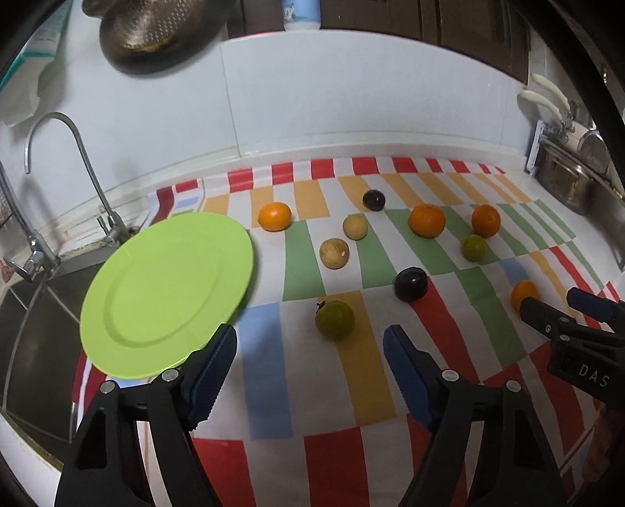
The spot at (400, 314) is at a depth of 18.3cm.
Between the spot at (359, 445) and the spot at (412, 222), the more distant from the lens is the spot at (412, 222).
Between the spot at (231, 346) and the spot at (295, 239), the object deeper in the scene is the spot at (295, 239).
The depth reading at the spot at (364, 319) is 18.3cm.
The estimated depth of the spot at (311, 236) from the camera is 26.2cm.
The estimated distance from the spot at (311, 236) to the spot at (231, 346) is 17.8cm.
